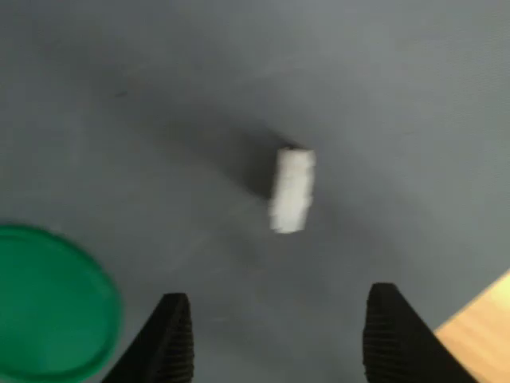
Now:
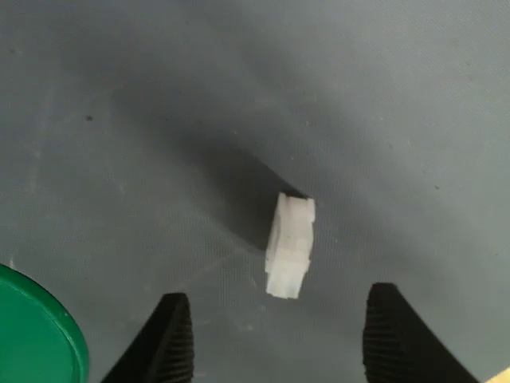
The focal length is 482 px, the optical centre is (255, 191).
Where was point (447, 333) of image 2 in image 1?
[431, 265]
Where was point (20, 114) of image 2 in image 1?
[61, 95]
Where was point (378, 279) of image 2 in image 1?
[368, 220]
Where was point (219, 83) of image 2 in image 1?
[225, 58]
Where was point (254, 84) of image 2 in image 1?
[254, 58]
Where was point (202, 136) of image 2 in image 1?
[213, 105]
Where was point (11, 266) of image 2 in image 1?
[57, 229]
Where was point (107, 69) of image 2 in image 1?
[132, 52]
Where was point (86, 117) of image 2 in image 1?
[116, 95]
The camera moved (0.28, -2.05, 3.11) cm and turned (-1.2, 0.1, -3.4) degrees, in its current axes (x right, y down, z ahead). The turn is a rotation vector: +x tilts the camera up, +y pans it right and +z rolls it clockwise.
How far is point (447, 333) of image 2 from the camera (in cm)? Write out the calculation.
Match in image 1: (431, 265)
Lens distortion: small
With the camera's turn undone = (431, 265) rotated by (1.2, -0.1, 3.4) degrees = (425, 265)
Disparity in y = 265 − 333 = -68 px
Pixels from centre = 265 − 191 = 74 px
Depth = (focal length × move down − pixels from centre × move ahead) / disparity = (482 × (-2.05) − 74 × 3.11) / (-68) = (-988.1 − 230.14) / (-68) = -1218.24 / (-68) = 17.9 cm
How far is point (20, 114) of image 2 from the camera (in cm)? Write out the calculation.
Match in image 1: (61, 95)
Lens distortion: small
With the camera's turn undone = (61, 95) rotated by (1.2, -0.1, 3.4) degrees = (65, 73)
Disparity in x = 65 − 20 = 45 px
Pixels from centre = 65 − 255 = -190 px
Depth = (focal length × move right − pixels from centre × move ahead) / disparity = (482 × 0.28 − (-190) × 3.11) / 45 = (134.96 − (-590.9)) / 45 = 725.86 / 45 = 16.1 cm
